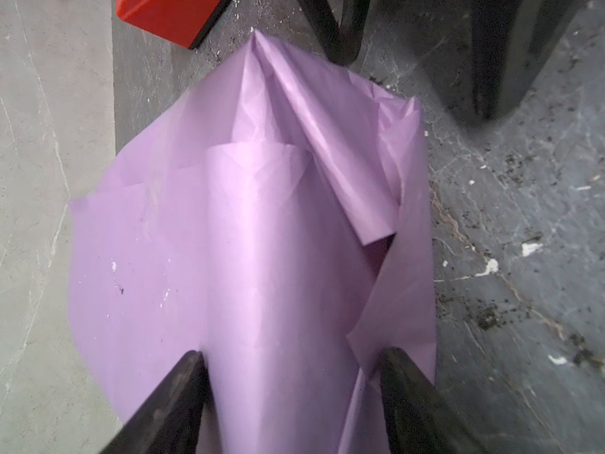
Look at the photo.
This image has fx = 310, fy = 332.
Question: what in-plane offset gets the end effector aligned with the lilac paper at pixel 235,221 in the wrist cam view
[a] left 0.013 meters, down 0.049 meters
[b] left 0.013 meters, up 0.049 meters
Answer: [b] left 0.013 meters, up 0.049 meters

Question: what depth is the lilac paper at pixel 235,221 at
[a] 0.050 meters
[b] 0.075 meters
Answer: [b] 0.075 meters

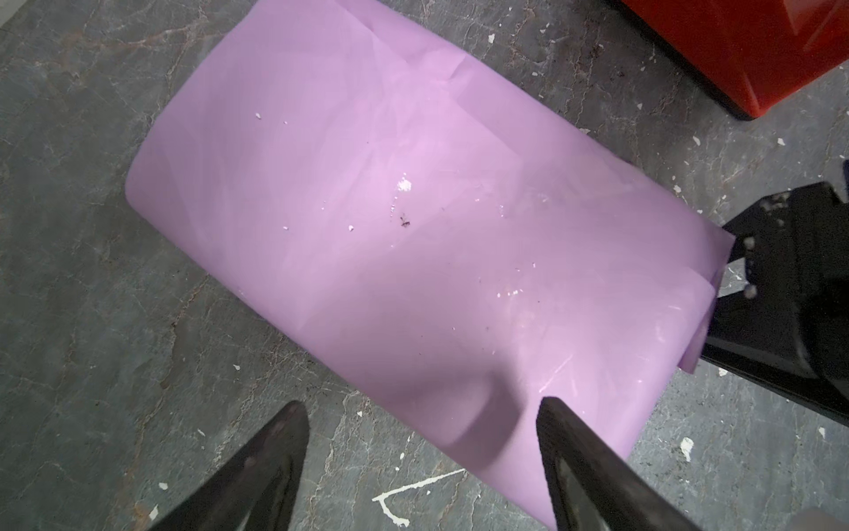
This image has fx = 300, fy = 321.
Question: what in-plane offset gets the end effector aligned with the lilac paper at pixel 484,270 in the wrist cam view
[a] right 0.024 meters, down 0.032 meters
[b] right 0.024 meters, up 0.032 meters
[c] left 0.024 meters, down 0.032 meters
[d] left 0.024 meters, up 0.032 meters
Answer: [b] right 0.024 meters, up 0.032 meters

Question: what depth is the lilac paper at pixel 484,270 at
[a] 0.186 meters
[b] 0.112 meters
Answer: [b] 0.112 meters

